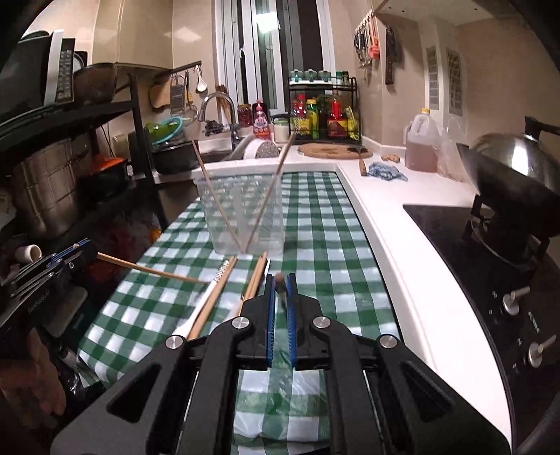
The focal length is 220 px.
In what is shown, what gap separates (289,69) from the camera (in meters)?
1.119

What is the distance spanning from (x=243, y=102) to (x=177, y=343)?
1.549 m

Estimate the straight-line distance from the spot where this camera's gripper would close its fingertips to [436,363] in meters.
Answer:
0.183

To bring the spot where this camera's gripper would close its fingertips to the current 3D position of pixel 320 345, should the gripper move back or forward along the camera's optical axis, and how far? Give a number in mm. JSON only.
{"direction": "back", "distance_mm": 58}

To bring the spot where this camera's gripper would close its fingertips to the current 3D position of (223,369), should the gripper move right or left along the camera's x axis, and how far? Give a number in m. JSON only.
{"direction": "left", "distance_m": 0.019}

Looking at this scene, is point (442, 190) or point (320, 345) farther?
point (442, 190)

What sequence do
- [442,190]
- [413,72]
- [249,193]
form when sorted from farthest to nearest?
[413,72]
[442,190]
[249,193]

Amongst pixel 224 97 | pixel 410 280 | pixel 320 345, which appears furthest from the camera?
pixel 224 97

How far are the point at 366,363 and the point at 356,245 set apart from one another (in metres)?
0.368

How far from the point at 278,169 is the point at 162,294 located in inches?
11.45

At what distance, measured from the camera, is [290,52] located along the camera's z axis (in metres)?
1.048

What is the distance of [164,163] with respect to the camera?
0.762 m

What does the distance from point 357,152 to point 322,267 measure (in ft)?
2.147

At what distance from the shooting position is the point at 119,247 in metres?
0.730

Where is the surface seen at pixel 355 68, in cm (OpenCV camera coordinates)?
(45.0, -95.7, 95.6)

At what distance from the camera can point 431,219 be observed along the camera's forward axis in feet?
1.188

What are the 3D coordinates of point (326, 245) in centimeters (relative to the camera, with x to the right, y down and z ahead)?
(9.2, 3.3, 41.7)

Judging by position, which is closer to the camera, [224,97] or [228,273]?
[228,273]

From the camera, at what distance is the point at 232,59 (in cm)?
111.8

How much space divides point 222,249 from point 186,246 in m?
0.102

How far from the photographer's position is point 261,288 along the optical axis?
1.090 ft

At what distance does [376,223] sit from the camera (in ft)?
1.220

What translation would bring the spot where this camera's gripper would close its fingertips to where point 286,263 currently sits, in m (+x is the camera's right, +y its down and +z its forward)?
(0.011, 0.024, 0.252)

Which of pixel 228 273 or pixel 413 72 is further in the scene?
pixel 413 72

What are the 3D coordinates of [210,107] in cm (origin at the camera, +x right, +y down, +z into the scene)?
(-45.4, -79.7, 120.1)

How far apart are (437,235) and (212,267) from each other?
0.425m

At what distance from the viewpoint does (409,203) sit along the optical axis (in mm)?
441
